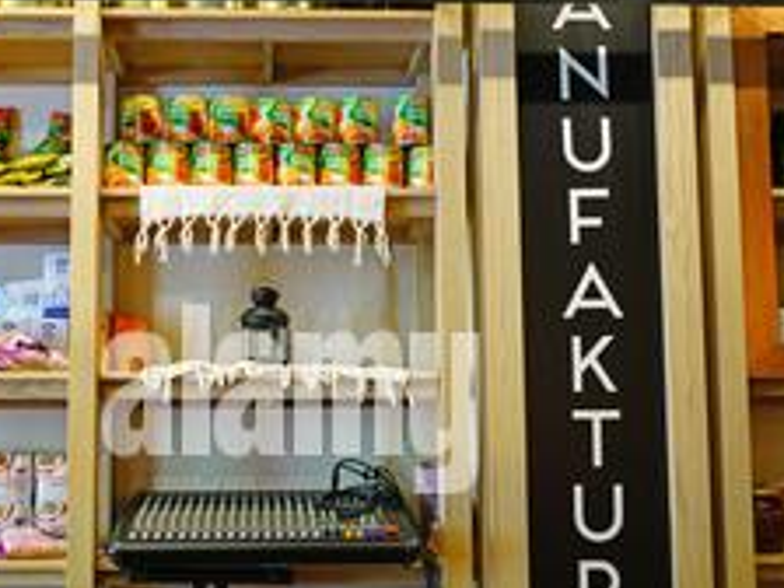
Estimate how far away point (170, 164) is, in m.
2.227
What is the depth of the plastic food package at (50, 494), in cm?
219.5
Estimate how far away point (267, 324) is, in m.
2.285
